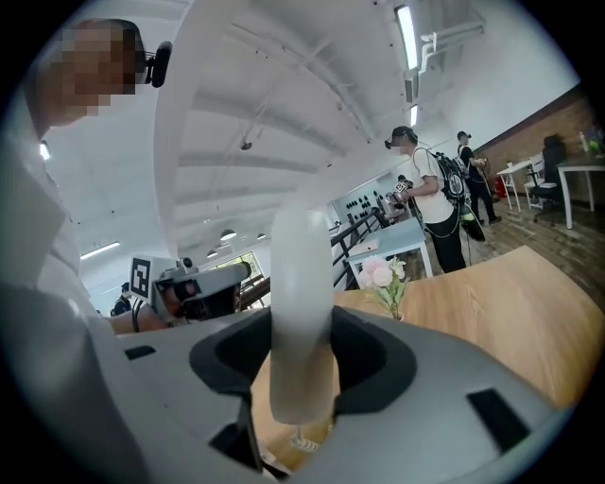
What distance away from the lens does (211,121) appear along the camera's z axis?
6.106 feet

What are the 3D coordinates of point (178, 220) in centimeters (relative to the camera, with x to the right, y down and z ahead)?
(-416.3, -62.4, 389.2)

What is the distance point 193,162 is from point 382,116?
528.7cm

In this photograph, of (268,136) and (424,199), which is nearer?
(424,199)

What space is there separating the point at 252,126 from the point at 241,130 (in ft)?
3.151

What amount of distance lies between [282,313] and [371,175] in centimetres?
640.3

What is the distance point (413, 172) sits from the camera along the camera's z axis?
0.988 metres

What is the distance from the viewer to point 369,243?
146.5 centimetres

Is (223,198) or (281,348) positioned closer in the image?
(281,348)

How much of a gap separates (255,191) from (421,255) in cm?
561.6

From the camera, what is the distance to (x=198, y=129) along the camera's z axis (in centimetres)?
188.6

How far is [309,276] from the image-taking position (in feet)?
0.307

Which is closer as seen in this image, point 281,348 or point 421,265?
point 281,348

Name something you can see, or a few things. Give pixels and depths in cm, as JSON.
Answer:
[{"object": "handset", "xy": [302, 311], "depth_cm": 8.7}]

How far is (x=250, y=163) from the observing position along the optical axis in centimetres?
366.9

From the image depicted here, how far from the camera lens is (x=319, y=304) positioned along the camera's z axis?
91mm

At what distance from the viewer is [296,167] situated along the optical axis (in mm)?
5269

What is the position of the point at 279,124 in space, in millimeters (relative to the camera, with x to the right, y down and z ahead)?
(-498, -2527, 2615)
